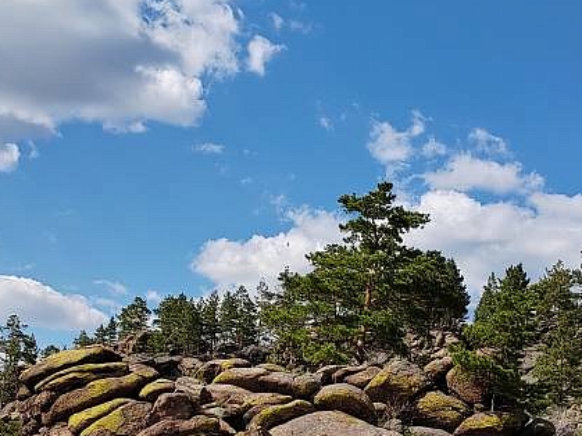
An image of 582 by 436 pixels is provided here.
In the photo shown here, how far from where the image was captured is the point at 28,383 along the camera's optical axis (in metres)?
32.0

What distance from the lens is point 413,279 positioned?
41814 mm

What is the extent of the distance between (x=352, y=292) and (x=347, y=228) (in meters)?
3.74

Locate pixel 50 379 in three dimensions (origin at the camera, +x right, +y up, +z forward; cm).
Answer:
(-973, -664, 3055)

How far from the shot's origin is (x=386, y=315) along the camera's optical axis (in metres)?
40.3

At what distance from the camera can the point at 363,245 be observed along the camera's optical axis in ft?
141

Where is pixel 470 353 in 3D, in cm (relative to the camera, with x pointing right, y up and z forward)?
(767, -592, 3273)

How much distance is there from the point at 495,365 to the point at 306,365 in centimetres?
2442

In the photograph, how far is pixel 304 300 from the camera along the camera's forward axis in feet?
145

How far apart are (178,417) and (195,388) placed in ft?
17.6

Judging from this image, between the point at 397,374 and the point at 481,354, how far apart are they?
378cm

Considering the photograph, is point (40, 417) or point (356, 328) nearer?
point (40, 417)

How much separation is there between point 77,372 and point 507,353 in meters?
19.0

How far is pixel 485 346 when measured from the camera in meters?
36.0

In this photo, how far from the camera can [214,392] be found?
3156cm

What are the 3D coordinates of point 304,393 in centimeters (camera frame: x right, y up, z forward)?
(57, -729, 3100)

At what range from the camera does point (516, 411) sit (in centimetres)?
3256

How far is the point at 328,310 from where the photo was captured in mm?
42643

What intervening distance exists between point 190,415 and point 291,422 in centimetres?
392
